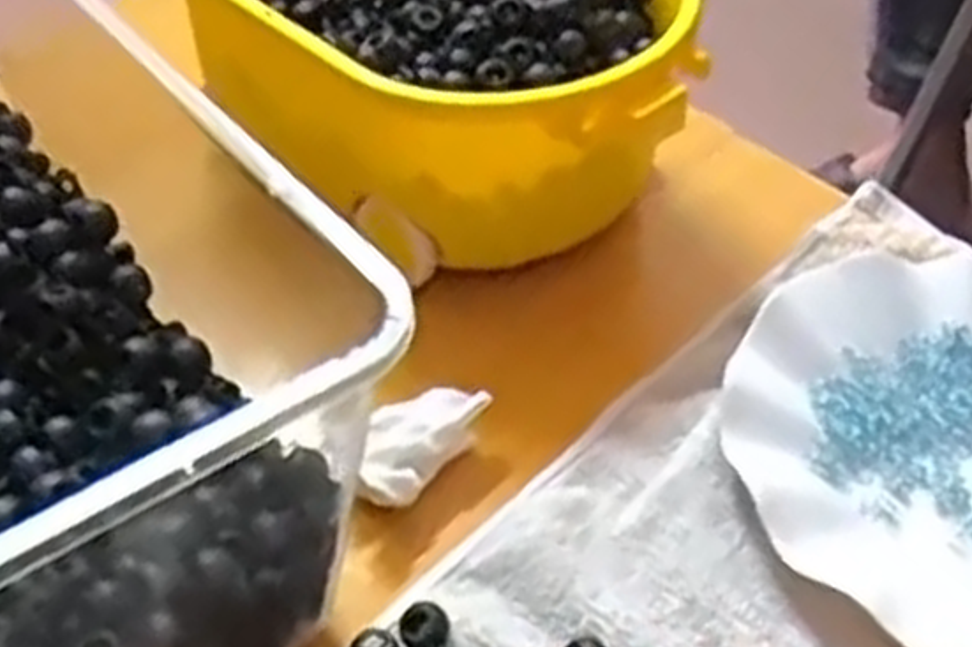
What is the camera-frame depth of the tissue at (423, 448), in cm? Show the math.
Edges: (368, 502), (481, 390)
Physical size parallel to the image plane: about 5.5 cm
Size in pixels = sqrt((481 - 368)^2 + (502 - 390)^2) = 159 px
Focal length: about 1370 px
Distance from the camera = focal length * physical size / size in pixels = 1370 * 5.5 / 159 = 47.4 cm
